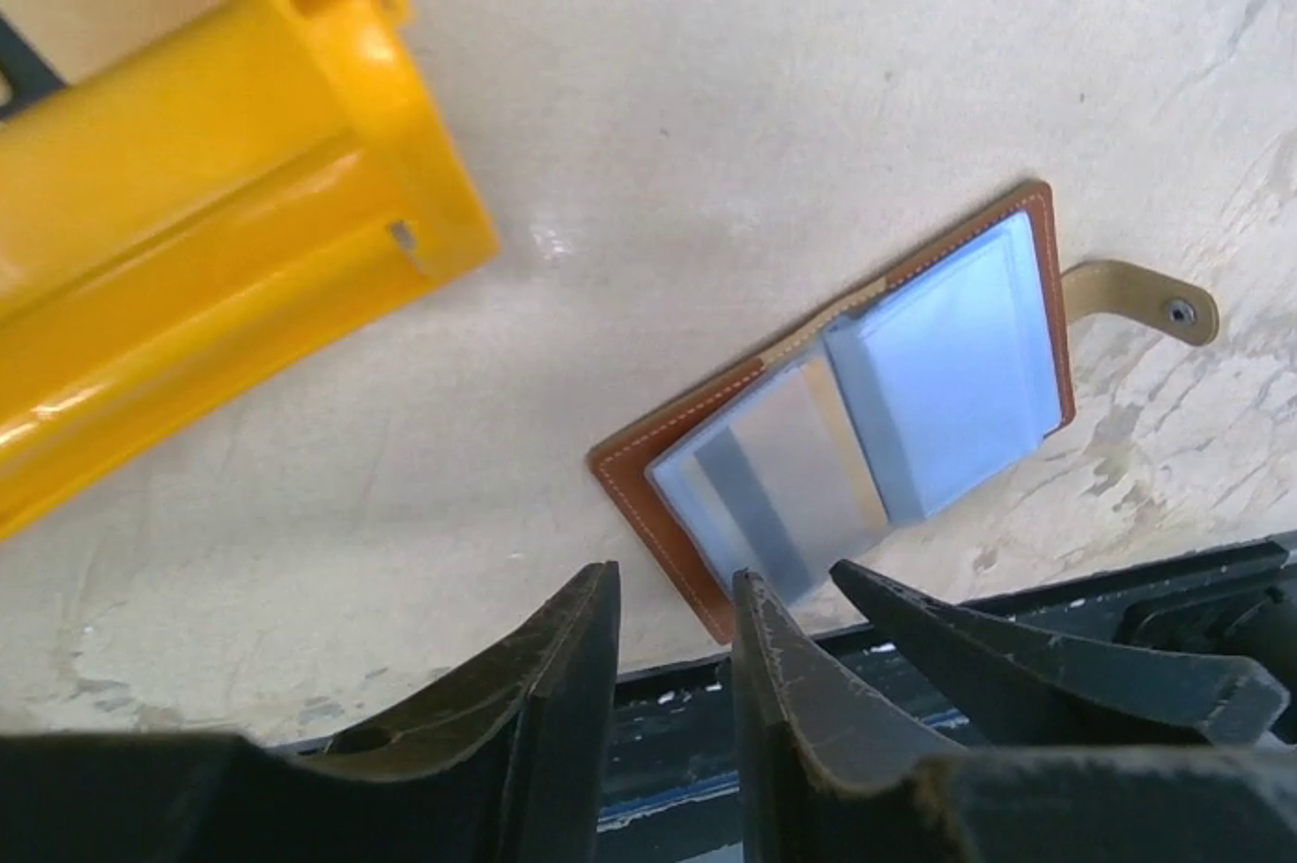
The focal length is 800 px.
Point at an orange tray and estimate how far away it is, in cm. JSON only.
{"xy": [160, 241], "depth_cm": 15.3}
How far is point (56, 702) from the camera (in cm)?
20.3
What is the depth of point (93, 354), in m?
0.13
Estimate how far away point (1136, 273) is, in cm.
27.3
